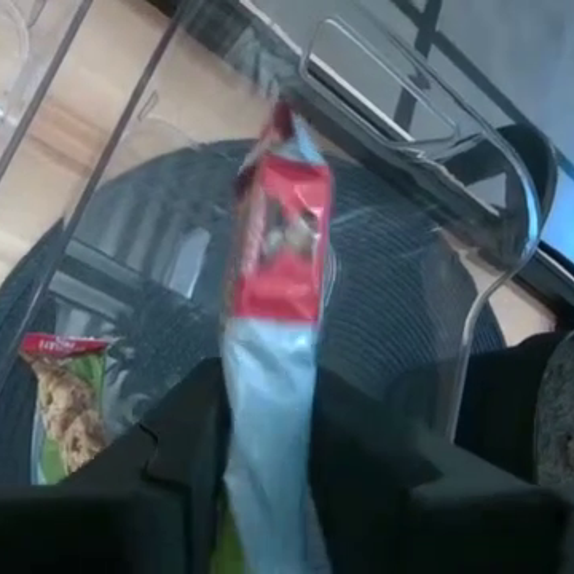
what's the in-plane offset to the red-and-silver granola bar at [276, 273] from the tool tip's line
Options: right by 0.0 cm, then up by 2.8 cm | right by 0.0 cm, then down by 2.8 cm
right by 0.0 cm, then up by 2.8 cm
